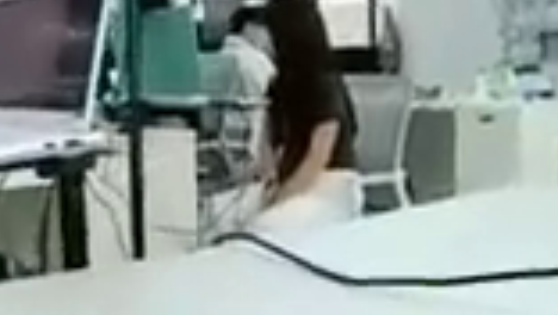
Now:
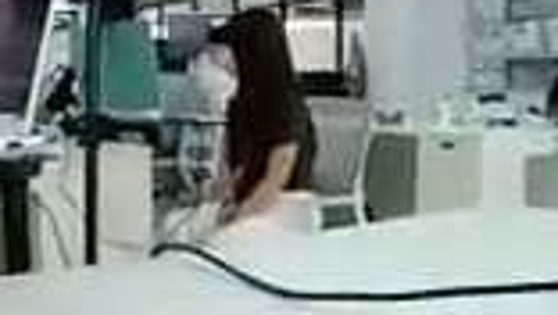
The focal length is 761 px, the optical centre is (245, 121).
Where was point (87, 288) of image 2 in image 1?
[144, 281]
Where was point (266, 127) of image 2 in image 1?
[306, 106]
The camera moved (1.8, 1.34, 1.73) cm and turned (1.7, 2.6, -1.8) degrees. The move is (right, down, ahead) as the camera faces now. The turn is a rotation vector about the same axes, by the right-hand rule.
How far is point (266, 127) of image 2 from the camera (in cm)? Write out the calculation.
In image 1: (306, 106)
Lens distortion: small
Corrected for the turn = (306, 106) rotated by (-1.7, -2.6, 1.8) degrees = (271, 130)
Disparity in x = 271 - 266 = 5 px, too small to triangulate
Depth by eye ~ 246.9 cm
